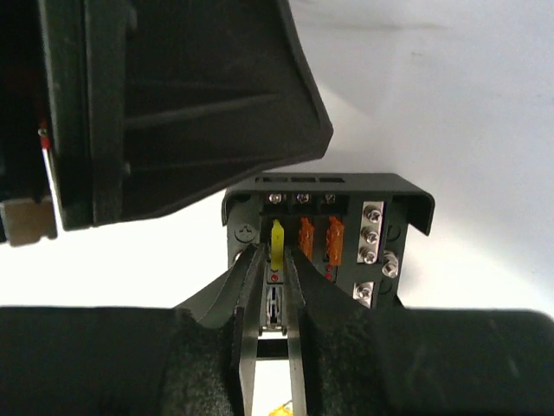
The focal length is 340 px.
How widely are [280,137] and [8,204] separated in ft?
0.225

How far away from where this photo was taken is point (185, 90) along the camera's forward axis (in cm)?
7.2

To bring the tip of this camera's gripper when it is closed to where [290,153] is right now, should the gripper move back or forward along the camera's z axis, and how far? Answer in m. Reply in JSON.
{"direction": "back", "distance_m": 0.040}

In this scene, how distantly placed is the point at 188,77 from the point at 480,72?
0.145 meters

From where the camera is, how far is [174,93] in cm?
7.1

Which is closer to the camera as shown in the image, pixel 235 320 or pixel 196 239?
pixel 235 320

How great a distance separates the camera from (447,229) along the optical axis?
0.597ft

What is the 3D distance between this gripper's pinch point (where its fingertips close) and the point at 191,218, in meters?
0.047

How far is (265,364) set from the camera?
0.677 ft

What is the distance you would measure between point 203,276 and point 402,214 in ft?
0.349

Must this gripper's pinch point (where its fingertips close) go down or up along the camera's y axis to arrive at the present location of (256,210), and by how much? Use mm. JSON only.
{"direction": "up", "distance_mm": 18}

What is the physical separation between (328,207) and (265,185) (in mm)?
30

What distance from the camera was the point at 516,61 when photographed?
0.507 feet

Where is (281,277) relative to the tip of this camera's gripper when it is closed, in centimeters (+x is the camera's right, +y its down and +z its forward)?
(0.7, 1.3, 0.9)

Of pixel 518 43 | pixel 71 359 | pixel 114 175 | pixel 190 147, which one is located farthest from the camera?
pixel 518 43

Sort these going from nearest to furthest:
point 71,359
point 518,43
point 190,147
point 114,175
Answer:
1. point 71,359
2. point 114,175
3. point 190,147
4. point 518,43

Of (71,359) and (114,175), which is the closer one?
(71,359)

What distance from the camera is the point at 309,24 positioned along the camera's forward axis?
0.475ft

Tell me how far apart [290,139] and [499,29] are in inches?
4.72

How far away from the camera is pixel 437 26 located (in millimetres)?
148

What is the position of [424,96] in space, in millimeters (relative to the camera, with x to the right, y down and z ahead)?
(68, -53, 158)

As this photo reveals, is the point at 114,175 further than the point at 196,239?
No

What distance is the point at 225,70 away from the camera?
7.5 centimetres

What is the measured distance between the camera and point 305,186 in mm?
145

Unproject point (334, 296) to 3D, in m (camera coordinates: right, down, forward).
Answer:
(0.014, 0.022, 0.087)

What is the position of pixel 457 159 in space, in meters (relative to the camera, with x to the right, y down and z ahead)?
(0.089, -0.025, 0.169)

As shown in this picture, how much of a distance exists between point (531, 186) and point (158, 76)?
0.627 feet
